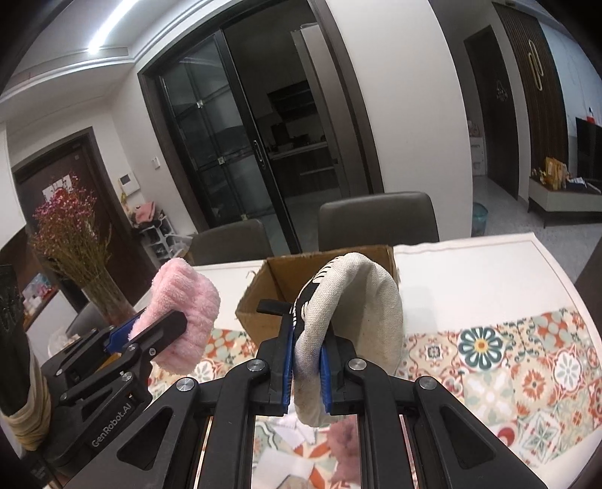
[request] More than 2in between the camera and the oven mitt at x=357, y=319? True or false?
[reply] True
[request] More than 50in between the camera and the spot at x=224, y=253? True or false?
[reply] False
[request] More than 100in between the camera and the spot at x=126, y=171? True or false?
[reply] False
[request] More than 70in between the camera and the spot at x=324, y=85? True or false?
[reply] False
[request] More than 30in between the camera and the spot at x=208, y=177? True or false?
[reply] True
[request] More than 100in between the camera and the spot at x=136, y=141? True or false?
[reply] False
